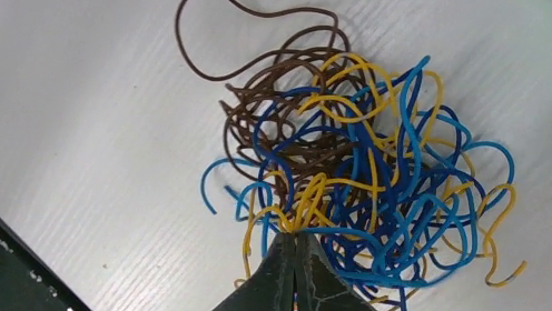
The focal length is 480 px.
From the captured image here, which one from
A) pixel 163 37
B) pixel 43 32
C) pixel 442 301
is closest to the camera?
pixel 442 301

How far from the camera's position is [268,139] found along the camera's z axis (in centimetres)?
22.4

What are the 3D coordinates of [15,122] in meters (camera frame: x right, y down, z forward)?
(-0.150, -0.018, 0.286)

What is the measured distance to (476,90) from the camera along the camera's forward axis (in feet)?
0.639

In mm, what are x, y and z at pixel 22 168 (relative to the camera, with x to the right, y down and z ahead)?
(-149, 8, 291)

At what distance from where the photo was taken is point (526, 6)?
18.3 centimetres

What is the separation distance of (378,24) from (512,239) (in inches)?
4.26

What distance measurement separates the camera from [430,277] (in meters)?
0.214

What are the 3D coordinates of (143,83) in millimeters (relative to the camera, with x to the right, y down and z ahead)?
(-67, -36, 250)

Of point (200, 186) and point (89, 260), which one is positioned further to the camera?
point (89, 260)

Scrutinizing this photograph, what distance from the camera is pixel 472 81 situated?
195 mm

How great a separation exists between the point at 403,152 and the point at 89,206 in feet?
0.597

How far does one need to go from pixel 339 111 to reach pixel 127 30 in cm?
11.8

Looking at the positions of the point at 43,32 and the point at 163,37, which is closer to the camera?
the point at 163,37

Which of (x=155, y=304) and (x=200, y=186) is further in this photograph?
(x=155, y=304)

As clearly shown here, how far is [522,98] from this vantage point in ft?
0.621

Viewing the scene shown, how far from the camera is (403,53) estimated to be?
0.202 m

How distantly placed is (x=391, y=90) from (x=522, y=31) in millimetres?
55

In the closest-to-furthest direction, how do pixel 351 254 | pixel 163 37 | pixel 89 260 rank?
pixel 351 254, pixel 163 37, pixel 89 260

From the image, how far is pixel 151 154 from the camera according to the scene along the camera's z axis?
257 millimetres

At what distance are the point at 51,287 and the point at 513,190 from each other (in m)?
0.272

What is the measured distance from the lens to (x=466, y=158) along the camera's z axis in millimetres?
199

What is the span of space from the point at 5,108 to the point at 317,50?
0.626 feet
